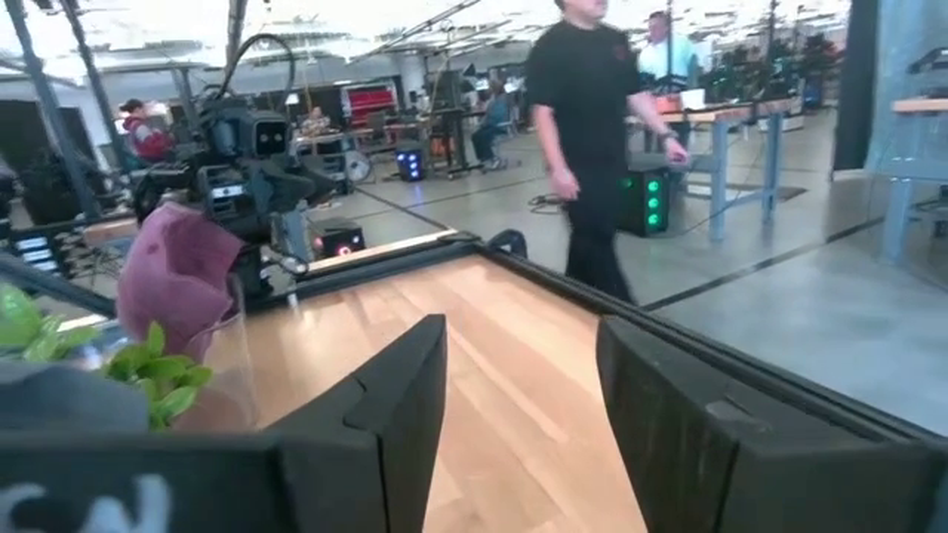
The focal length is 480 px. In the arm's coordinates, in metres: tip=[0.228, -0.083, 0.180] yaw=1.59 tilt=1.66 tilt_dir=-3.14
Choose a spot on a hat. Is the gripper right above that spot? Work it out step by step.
Hat: at (182, 253)
Going straight down, the gripper lands: below the image
Gap right in the image ≈ -0.260 m
Gap up in the image ≈ 0.295 m
Image right, in the arm's axes = (cos(yaw), sin(yaw)) = (cos(1.59), sin(1.59)) = (-0.019, 1.000)
Image up, in the arm's axes = (-sin(yaw), cos(yaw)) = (-1.000, -0.019)
Move = gap right × image right + gap up × image up = -0.260 × (-0.019, 1.000) + 0.295 × (-1.000, -0.019) = (-0.290, -0.266) m
New position = tip + move = (0.228, -0.083) + (-0.290, -0.266) = (-0.062, -0.349) m
Length of the move = √((-0.290)² + (-0.266)²) = 0.394 m
Lined up (within 0.02 m)? 0.394 ≥ 0.02, so no
